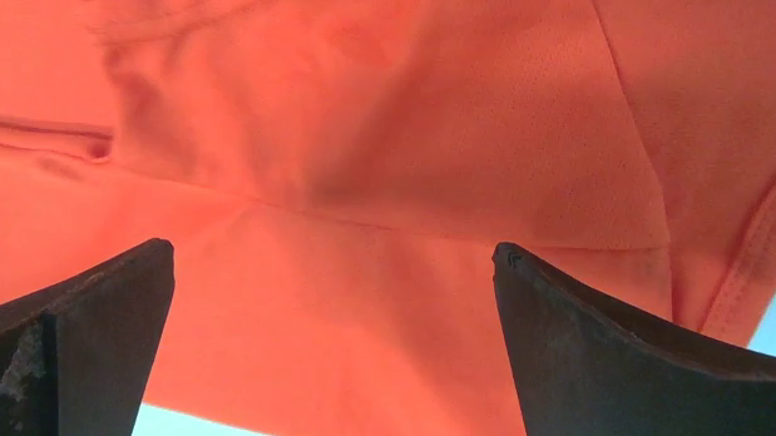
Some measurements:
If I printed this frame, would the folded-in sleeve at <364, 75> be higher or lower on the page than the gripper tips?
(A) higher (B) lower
(A)
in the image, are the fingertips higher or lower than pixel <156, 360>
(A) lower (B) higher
(B)
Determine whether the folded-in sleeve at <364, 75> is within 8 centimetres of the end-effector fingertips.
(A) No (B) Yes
(B)
